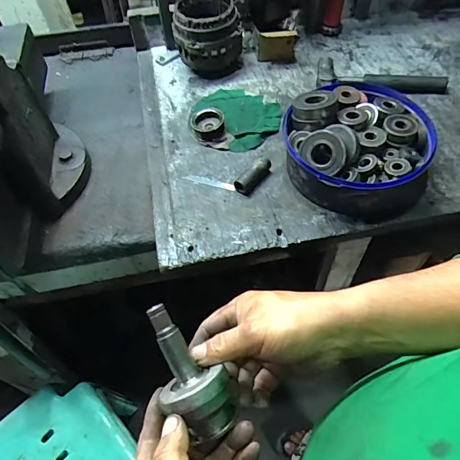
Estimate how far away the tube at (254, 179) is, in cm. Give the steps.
Endpoints: (237, 192), (269, 160)
Actual size ≈ 7.5 cm
Size in the image = √((269 − 237)² + (192 − 160)²) = 45 px
Focal length ≈ 390 px
Depth = focal length × actual size ÷ size in the image = 390 × 7.5 ÷ 45 = 65.0 cm
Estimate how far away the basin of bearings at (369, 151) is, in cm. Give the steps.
Endpoints: (285, 145), (438, 145)
Actual size ≈ 24.3 cm
Size in the image = 438 − 285 = 153 px
Depth = focal length × actual size ÷ size in the image = 390 × 24.3 ÷ 153 = 61.9 cm
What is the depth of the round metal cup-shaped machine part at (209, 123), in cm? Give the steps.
Endpoints: (190, 125), (225, 125)
Actual size ≈ 6.3 cm
Size in the image = 225 − 190 = 35 px
Depth = focal length × actual size ÷ size in the image = 390 × 6.3 ÷ 35 = 70.2 cm
